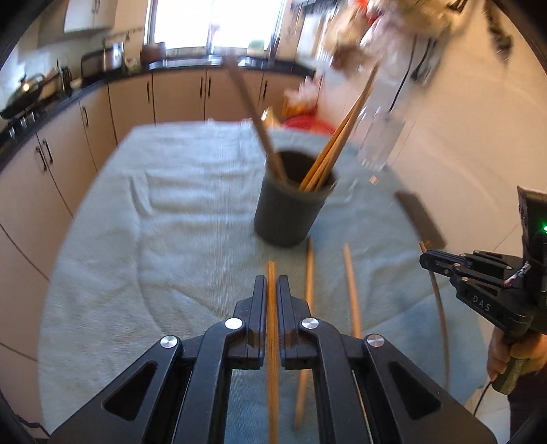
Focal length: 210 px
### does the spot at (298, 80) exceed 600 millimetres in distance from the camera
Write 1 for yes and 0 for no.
1

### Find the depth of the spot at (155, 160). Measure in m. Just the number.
0.340

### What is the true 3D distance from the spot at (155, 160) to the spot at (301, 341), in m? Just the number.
0.393

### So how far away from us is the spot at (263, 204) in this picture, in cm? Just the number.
23.7

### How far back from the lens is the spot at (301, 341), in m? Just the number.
0.072

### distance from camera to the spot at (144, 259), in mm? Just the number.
215

